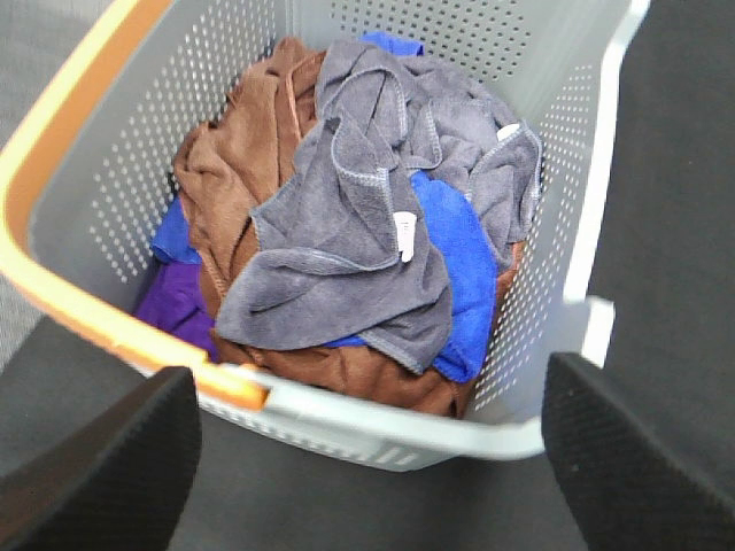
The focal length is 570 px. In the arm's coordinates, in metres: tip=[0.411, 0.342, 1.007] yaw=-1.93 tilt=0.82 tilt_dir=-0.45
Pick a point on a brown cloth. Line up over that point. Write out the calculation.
Brown cloth: at (233, 163)
Spot straight below the gripper: (308, 486)
Error right in the image ≈ -0.066 m
Error up in the image ≈ 0.203 m
Image right, in the arm's axes = (cos(yaw), sin(yaw)) = (cos(-1.93), sin(-1.93)) = (-0.352, -0.936)
Image up, in the arm's axes = (-sin(yaw), cos(yaw)) = (0.936, -0.352)
Move = error right × image right + error up × image up = -0.066 × (-0.352, -0.936) + 0.203 × (0.936, -0.352) = (0.213, -0.010) m
Target = tip + move = (0.411, 0.342) + (0.213, -0.010) = (0.624, 0.332) m
Length of the move = √(0.213² + (-0.010)²) = 0.213 m
Already lined up (within 0.02 m)? 0.213 ≥ 0.02, so no
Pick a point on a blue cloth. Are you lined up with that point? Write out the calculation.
Blue cloth: at (169, 246)
Spot straight below the gripper: (308, 486)
Error right in the image ≈ -0.105 m
Error up in the image ≈ 0.150 m
Image right, in the arm's axes = (cos(yaw), sin(yaw)) = (cos(-1.93), sin(-1.93)) = (-0.352, -0.936)
Image up, in the arm's axes = (-sin(yaw), cos(yaw)) = (0.936, -0.352)
Move = error right × image right + error up × image up = -0.105 × (-0.352, -0.936) + 0.150 × (0.936, -0.352) = (0.177, 0.045) m
Target = tip + move = (0.411, 0.342) + (0.177, 0.045) = (0.588, 0.387) m
Length of the move = √(0.177² + 0.045²) = 0.183 m
Lined up (within 0.02 m)? 0.183 ≥ 0.02, so no
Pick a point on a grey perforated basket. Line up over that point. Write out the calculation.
Grey perforated basket: at (549, 54)
Spot straight below the gripper: (308, 486)
Error right in the image ≈ 0.169 m
Error up in the image ≈ 0.315 m
Image right, in the arm's axes = (cos(yaw), sin(yaw)) = (cos(-1.93), sin(-1.93)) = (-0.352, -0.936)
Image up, in the arm's axes = (-sin(yaw), cos(yaw)) = (0.936, -0.352)
Move = error right × image right + error up × image up = 0.169 × (-0.352, -0.936) + 0.315 × (0.936, -0.352) = (0.235, -0.269) m
Target = tip + move = (0.411, 0.342) + (0.235, -0.269) = (0.646, 0.073) m
Length of the move = √(0.235² + (-0.269)²) = 0.357 m
Already lined up (within 0.02 m)? 0.357 ≥ 0.02, so no
